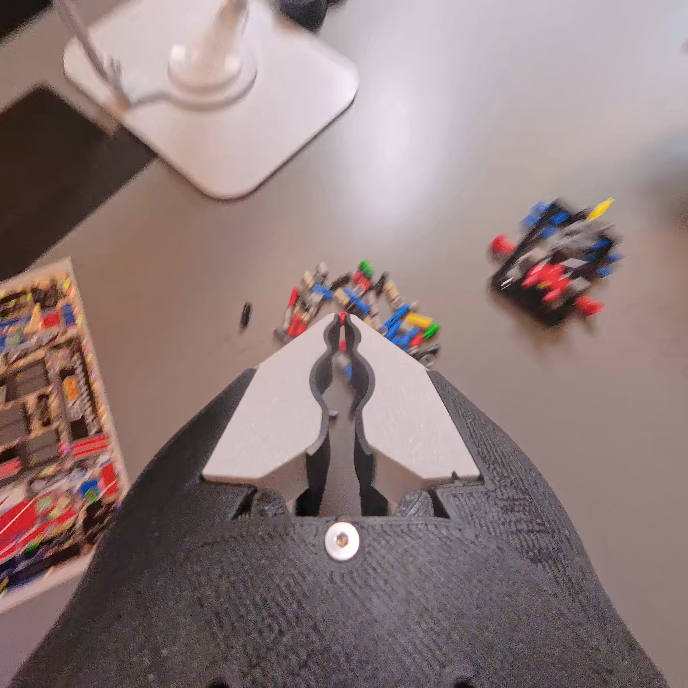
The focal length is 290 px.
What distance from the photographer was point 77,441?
186mm

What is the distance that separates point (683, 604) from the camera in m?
0.17

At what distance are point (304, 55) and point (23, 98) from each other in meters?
0.24

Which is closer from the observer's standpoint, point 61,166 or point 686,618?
point 686,618

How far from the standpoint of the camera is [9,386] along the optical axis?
19.4 centimetres

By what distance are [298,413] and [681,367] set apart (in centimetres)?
27.6

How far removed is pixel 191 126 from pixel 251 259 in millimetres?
132

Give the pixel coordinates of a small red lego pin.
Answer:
(342, 317)

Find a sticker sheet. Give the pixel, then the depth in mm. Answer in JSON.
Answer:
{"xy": [44, 428], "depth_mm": 188}

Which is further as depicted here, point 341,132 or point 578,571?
point 341,132

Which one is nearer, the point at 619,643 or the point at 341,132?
the point at 619,643

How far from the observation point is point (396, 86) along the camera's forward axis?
10.04 inches

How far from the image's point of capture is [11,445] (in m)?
0.18

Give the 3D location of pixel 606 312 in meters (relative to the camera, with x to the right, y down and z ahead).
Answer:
(0.191, -0.023, 0.210)

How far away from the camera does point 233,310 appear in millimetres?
209

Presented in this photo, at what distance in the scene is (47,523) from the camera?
17.5 cm

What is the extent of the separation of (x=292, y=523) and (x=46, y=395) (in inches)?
9.27

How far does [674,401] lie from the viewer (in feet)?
0.64

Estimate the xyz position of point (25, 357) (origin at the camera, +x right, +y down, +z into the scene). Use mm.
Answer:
(-219, 9, 198)
